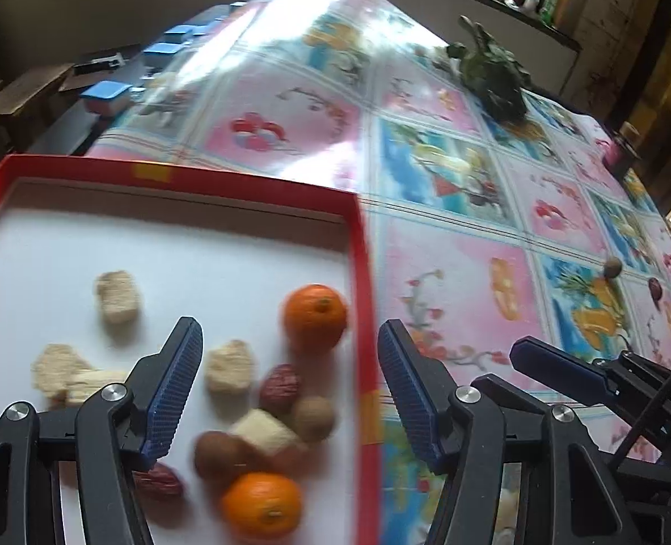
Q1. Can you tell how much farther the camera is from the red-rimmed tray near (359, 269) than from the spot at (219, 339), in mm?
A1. About 29 mm.

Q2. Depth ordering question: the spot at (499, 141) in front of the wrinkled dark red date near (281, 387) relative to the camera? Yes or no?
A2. No.

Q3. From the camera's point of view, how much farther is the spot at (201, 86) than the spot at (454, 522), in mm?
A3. About 213 mm.

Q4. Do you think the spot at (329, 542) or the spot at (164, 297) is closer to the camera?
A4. The spot at (329, 542).

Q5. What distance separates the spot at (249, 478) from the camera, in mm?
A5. About 122 mm.

